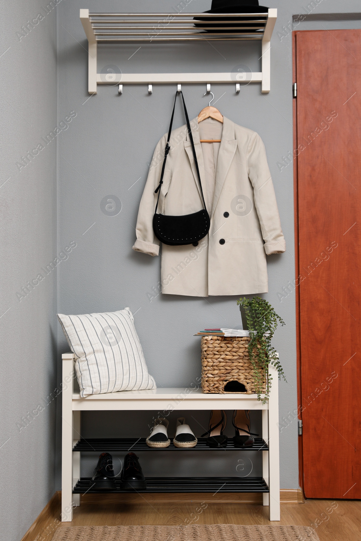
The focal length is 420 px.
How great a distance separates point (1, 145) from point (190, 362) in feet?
4.16

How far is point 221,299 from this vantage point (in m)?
2.06

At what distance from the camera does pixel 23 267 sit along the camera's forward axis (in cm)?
155

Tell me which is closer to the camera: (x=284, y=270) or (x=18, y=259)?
(x=18, y=259)

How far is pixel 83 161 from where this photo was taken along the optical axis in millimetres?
2093

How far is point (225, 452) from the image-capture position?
2007mm

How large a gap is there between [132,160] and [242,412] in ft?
4.36

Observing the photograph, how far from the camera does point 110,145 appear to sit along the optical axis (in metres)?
2.10

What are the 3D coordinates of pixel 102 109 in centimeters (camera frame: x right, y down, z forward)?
(-39, -81, 210)

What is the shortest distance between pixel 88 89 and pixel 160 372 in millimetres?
1448

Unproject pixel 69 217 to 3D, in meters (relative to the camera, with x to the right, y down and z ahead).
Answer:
(-0.55, -0.26, 2.08)

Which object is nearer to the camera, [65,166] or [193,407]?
[193,407]

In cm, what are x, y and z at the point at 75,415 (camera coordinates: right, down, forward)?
(-48, 66, 192)

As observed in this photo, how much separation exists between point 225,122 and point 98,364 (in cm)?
129

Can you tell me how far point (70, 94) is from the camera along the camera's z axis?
2.10 meters

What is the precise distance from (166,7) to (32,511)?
2.35m

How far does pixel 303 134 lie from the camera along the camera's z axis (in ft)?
6.90

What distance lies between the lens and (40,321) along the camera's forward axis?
175cm

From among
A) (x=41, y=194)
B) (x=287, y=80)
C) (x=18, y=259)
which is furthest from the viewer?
(x=287, y=80)

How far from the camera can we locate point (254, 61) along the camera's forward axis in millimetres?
2108

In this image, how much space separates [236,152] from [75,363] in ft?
4.06

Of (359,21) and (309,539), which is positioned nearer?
(309,539)

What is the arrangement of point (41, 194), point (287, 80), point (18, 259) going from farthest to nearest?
point (287, 80)
point (41, 194)
point (18, 259)
